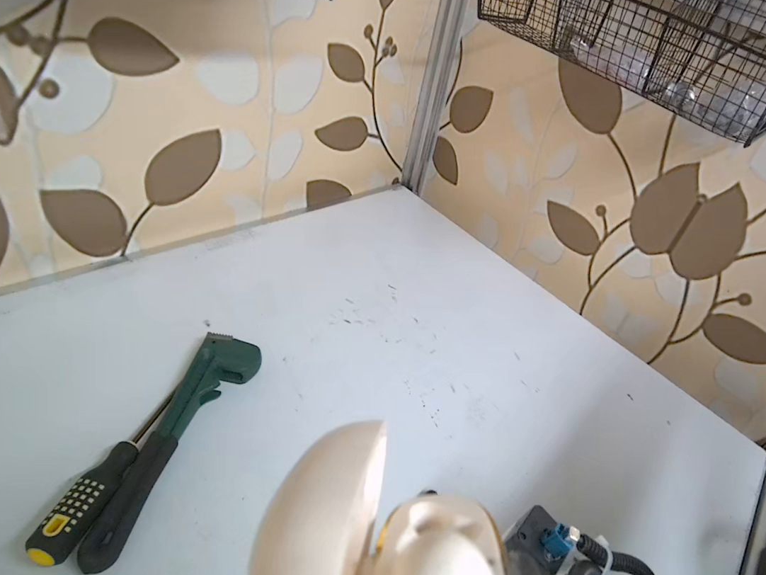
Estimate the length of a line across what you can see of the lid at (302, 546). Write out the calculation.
Actual size ≈ 1.6 cm
Opposite edges: (257, 535), (361, 561)
Size in the image = √((361 - 257)² + (561 - 535)²) = 107 px
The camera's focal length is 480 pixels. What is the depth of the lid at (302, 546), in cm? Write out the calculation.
Depth = focal length · actual size / size in the image = 480 · 1.6 / 107 = 7.2 cm
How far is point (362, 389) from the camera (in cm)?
52.3
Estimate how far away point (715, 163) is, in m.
0.627
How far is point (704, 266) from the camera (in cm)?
67.5
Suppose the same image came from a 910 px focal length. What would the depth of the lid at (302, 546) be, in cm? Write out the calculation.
Depth = focal length · actual size / size in the image = 910 · 1.6 / 107 = 13.6 cm
